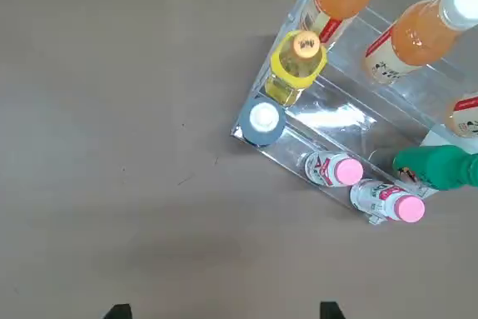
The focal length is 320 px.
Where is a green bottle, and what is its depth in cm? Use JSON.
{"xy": [444, 167], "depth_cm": 43.4}
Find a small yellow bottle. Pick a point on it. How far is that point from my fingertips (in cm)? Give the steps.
Where the fingertips would meet: pixel (229, 305), depth ≈ 15.6 cm
Small yellow bottle: pixel (298, 59), depth ≈ 35.0 cm
Forward = object depth - fingertip depth = 35.0 - 15.6 = 19.4 cm
Right of the fingertips ≈ 6.5 cm
Down from the fingertips ≈ -19.9 cm
Straight-line distance = √(forward² + right² + down²) = √(19.4² + 6.5² + (-19.9)²) = 28.5 cm
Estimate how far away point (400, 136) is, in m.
0.568
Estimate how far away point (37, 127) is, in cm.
65.2
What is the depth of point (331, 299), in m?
0.695
